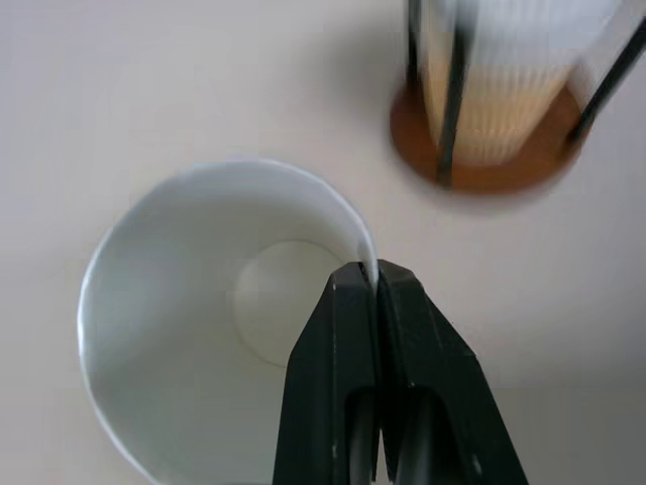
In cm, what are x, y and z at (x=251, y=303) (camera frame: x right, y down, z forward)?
(-2.8, 2.4, 15.8)

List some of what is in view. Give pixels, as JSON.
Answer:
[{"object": "holder", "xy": [486, 171]}]

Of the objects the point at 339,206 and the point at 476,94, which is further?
the point at 476,94

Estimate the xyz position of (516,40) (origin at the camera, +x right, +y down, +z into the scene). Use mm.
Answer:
(65, -68, 132)

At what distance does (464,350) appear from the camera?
0.064 m

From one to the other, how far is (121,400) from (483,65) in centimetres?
15.8

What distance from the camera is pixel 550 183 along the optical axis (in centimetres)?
21.9

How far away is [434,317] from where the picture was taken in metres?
0.069

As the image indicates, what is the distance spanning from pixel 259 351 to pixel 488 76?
13.9 cm

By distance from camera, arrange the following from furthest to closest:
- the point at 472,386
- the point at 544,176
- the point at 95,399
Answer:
the point at 544,176 → the point at 95,399 → the point at 472,386

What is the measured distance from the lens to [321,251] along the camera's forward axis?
0.514ft

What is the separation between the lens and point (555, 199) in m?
0.216

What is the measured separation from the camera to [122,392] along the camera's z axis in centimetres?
9.5

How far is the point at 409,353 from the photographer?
6.2 cm

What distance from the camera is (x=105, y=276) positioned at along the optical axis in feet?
0.324

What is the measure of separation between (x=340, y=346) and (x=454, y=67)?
4.58 inches

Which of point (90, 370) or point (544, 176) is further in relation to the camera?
point (544, 176)

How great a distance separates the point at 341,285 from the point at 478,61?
11.3 cm
